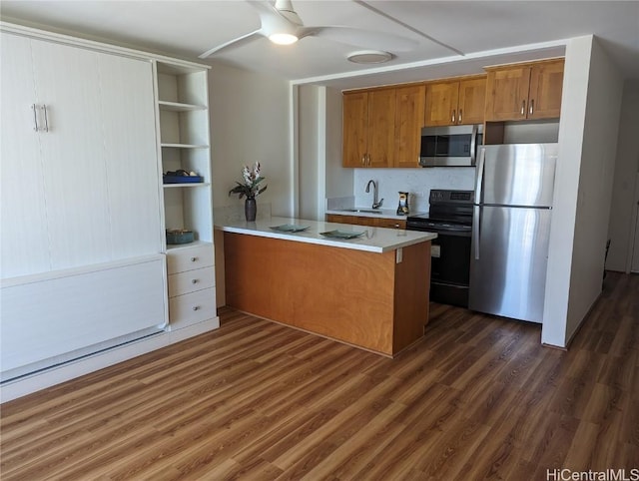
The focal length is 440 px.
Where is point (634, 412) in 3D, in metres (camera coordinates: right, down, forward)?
(1.82, 1.00, 2.52)

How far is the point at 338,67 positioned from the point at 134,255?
8.14 feet

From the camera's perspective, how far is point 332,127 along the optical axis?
525 cm

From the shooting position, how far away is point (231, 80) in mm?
4152

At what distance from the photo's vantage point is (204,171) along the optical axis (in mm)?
3650

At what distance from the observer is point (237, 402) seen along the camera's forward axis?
2.63m

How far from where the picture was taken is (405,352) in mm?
3312

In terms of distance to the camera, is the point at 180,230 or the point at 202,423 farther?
the point at 180,230

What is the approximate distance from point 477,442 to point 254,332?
2.04 m

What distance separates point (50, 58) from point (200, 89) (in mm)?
1164

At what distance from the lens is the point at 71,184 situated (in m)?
2.81

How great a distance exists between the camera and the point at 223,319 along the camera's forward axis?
13.3 ft

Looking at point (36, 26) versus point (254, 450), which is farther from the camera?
point (36, 26)

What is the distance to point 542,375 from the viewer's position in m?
2.96

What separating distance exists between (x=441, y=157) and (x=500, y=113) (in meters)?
0.84

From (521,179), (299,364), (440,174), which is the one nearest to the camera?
(299,364)

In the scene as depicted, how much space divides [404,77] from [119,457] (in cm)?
395

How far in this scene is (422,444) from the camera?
223cm

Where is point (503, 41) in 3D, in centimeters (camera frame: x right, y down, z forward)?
(133, -144, 315)

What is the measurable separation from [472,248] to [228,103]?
2687 millimetres

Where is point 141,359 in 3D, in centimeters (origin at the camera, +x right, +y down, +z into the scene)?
(-131, 88, 321)

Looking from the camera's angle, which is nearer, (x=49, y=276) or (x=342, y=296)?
(x=49, y=276)

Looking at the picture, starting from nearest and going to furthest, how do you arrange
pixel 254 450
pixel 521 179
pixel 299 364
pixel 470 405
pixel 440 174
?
pixel 254 450 < pixel 470 405 < pixel 299 364 < pixel 521 179 < pixel 440 174
